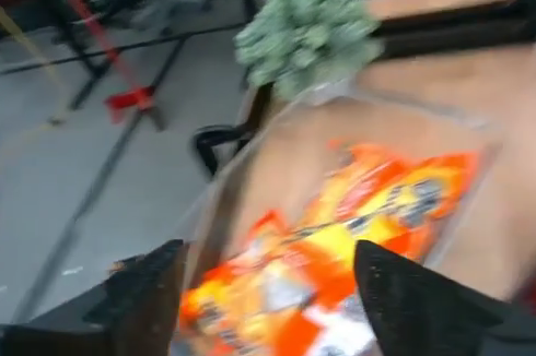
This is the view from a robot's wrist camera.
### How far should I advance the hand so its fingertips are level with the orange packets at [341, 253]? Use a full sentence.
The along-axis distance from the fingertips to the orange packets at [341, 253] works out to 7.1 cm.

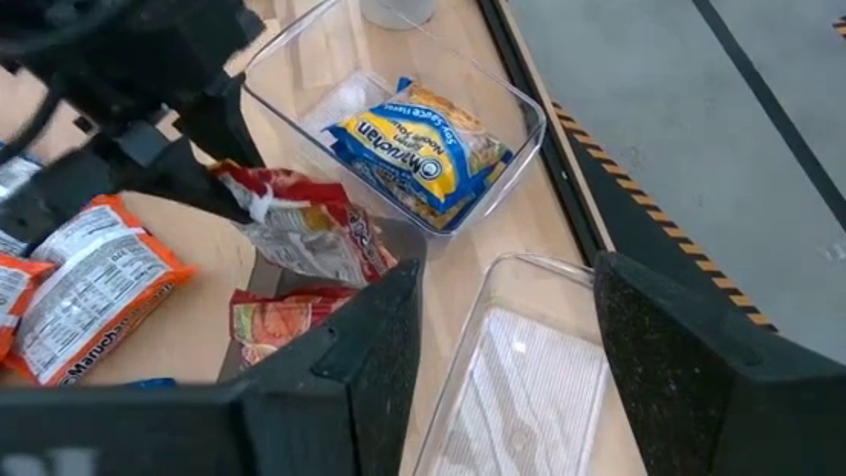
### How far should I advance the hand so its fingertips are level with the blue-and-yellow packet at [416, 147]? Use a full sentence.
The along-axis distance from the fingertips to the blue-and-yellow packet at [416, 147] works out to 31.9 cm.

